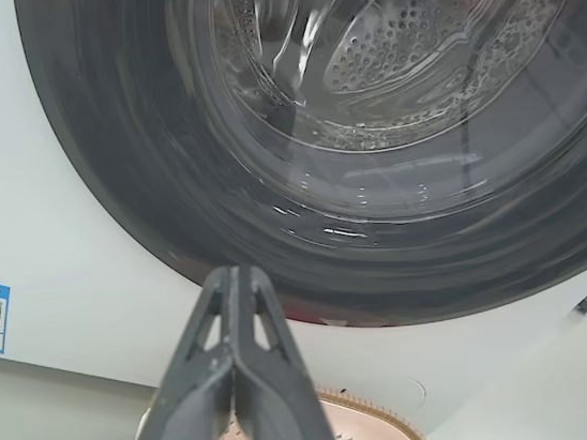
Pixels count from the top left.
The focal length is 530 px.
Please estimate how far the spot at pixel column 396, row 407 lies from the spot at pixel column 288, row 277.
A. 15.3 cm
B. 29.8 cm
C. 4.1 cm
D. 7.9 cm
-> B
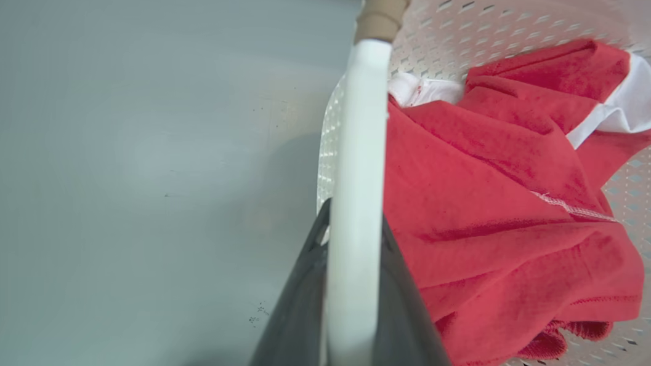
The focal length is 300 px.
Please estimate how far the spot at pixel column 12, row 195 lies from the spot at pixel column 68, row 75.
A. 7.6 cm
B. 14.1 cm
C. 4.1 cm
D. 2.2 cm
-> B
